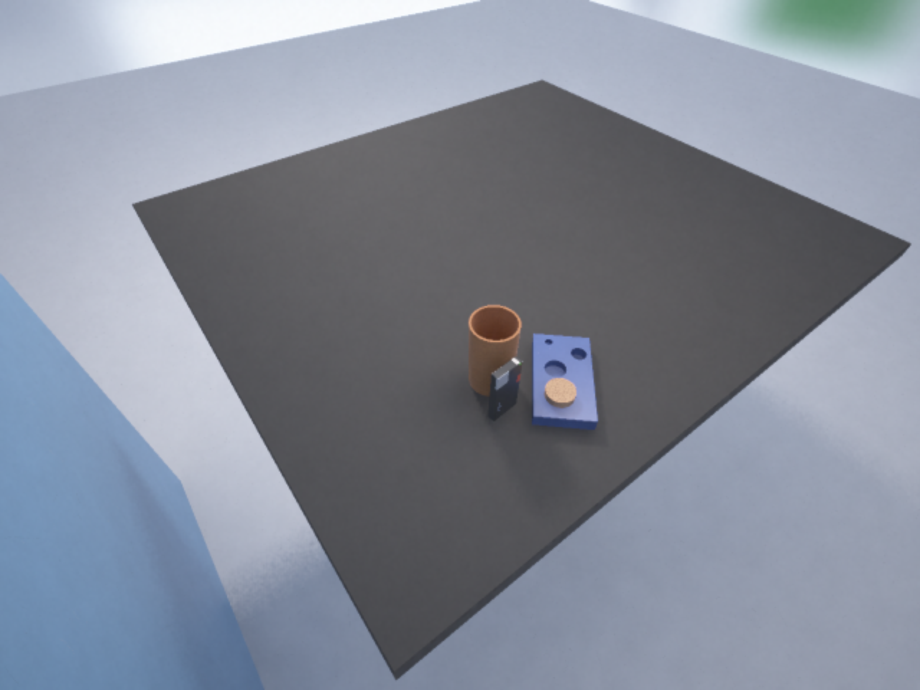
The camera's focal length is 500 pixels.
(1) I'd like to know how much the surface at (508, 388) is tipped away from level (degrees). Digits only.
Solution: 90
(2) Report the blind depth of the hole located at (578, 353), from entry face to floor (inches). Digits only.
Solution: 0.6
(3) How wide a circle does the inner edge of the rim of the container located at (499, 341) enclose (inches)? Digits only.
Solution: 2.3
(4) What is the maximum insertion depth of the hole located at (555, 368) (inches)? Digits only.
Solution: 0.5
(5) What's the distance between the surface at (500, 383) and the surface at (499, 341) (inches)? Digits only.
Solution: 1.9
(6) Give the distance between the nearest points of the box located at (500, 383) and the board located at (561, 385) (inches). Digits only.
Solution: 0.8
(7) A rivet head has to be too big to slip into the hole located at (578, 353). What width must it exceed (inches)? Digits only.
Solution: 0.9
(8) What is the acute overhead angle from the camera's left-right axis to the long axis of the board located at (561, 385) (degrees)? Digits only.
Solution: 84
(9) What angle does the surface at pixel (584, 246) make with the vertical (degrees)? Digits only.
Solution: 90
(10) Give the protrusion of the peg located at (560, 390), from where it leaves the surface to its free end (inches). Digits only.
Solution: 0.4
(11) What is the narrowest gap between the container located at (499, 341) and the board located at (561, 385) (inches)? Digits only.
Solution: 1.0
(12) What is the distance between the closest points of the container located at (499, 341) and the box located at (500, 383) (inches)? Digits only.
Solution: 0.4
